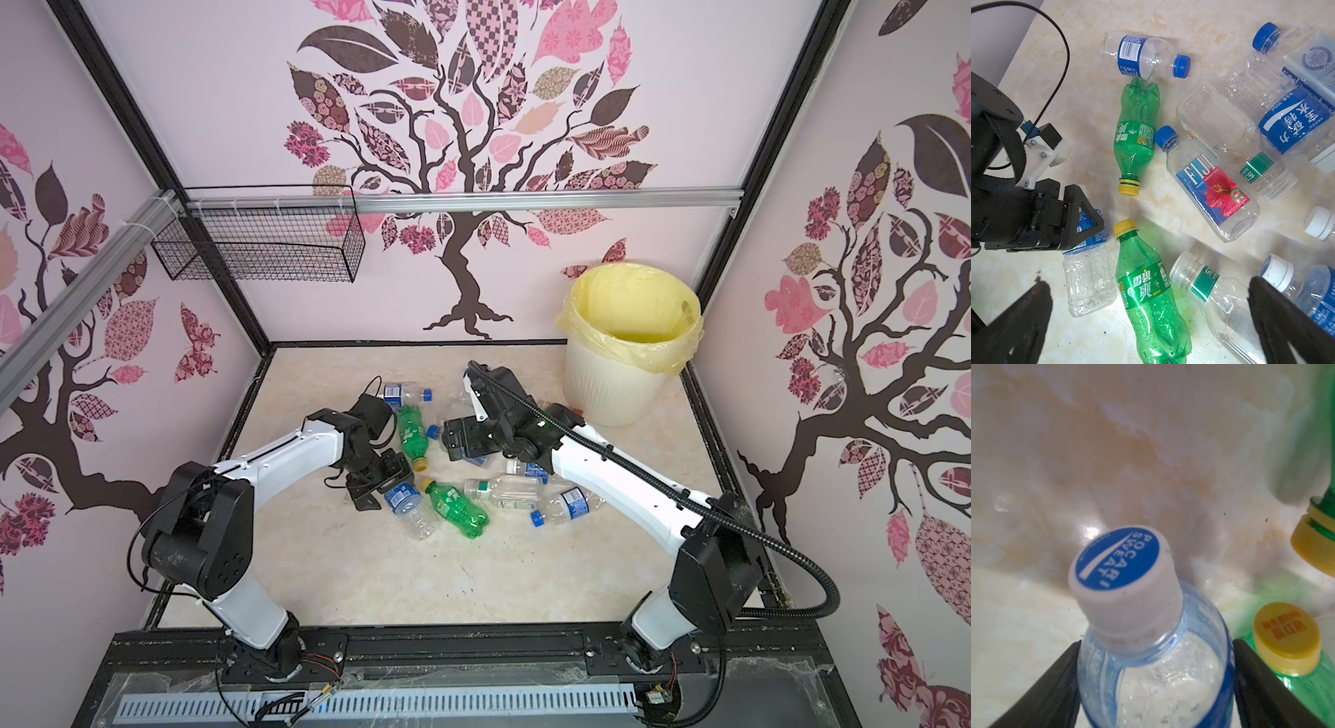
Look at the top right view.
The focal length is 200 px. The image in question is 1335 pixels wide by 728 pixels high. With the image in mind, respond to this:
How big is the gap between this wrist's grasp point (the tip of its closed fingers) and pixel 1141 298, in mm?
157

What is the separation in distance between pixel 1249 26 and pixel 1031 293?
0.42 meters

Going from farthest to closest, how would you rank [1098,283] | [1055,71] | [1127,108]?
[1055,71] → [1127,108] → [1098,283]

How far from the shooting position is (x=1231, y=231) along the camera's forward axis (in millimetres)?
233

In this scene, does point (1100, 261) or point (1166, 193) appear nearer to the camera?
point (1100, 261)

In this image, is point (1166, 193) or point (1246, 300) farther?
point (1166, 193)

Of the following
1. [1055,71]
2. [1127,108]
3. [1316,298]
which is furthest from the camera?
[1055,71]

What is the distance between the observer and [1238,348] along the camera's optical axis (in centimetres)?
20.6

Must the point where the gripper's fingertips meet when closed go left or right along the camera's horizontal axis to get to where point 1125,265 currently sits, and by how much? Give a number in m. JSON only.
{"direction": "left", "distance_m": 0.032}

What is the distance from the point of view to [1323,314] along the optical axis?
0.19 m

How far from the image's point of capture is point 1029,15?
535 millimetres

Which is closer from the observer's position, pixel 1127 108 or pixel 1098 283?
pixel 1098 283

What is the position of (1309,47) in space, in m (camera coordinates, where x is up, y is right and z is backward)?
(0.148, 0.184, -0.236)

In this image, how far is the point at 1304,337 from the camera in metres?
0.07

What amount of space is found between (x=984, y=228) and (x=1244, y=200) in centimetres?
25.8

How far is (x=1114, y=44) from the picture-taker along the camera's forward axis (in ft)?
1.08

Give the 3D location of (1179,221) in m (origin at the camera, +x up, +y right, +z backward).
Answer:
(-0.053, 0.038, -0.297)

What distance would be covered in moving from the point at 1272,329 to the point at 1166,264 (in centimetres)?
21.8

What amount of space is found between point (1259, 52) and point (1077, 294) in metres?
0.39

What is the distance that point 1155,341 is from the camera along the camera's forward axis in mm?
227

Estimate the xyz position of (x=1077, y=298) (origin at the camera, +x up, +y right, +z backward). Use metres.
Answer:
(-0.134, -0.094, -0.255)

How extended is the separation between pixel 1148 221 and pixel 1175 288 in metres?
0.09

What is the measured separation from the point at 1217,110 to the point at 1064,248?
235mm

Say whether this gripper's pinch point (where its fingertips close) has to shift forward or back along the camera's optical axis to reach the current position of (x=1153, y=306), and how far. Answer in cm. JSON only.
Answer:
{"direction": "forward", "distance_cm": 13.7}

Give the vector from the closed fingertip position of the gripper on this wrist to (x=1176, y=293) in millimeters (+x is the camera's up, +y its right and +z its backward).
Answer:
(-94, 34, -186)

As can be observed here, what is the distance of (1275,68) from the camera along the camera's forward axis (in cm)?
25.6

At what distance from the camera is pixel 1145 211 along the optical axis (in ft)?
1.03
